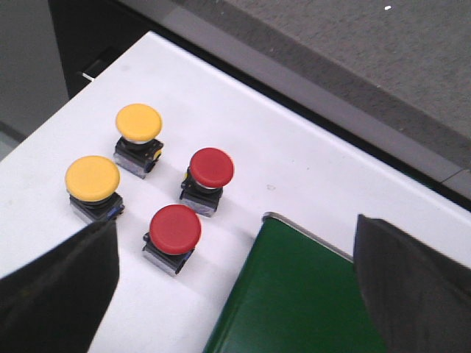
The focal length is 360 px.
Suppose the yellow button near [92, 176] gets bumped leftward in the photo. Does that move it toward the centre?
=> No.
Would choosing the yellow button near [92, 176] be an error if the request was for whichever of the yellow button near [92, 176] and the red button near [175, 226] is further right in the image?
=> Yes.
